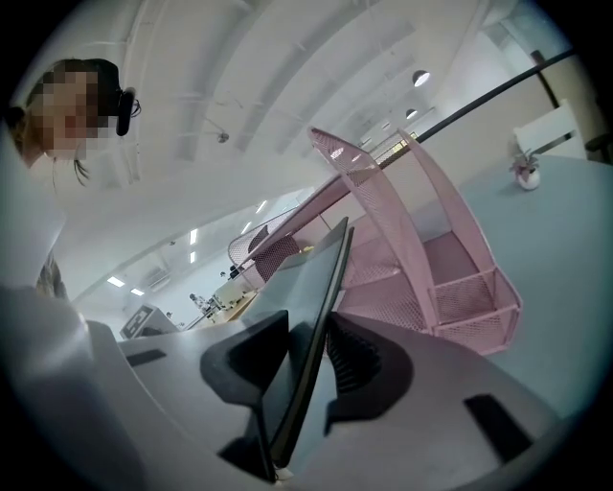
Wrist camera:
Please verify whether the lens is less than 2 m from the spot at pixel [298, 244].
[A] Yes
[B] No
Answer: [A]
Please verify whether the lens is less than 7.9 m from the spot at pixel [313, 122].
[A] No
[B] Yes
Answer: [B]
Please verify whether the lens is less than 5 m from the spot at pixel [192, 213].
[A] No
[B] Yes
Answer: [B]
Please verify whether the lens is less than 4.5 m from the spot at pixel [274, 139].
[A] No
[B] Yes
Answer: [B]
